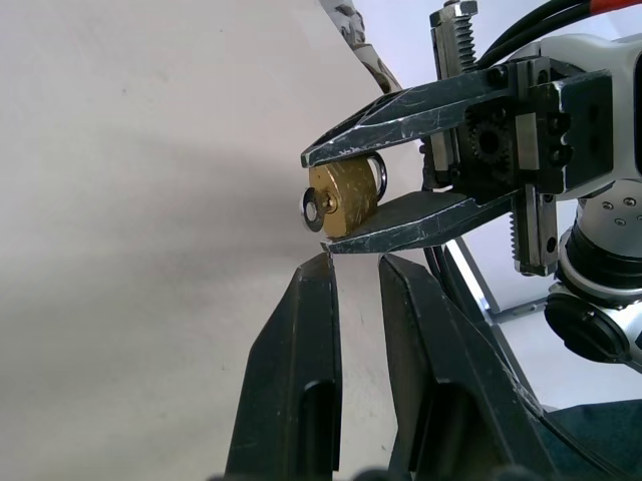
Need the camera-distance difference: point (564,149) minus point (336,353). Answer in a sentence. Answer: The depth of point (564,149) exceeds that of point (336,353) by 61 mm.
How much distance separates the camera from point (209,309)? Answer in a sentence. Answer: The estimated depth of point (209,309) from the camera is 221 mm.
What's the depth to point (138,406)? Answer in a sentence. Answer: Point (138,406) has a depth from the camera of 172 mm.
Is the camera closer to point (253,374) than to point (562,195)? Reply YES or NO. Answer: YES
distance camera point (39,268)
Answer in a sentence. Answer: Seen from the camera, point (39,268) lies at a depth of 168 mm.
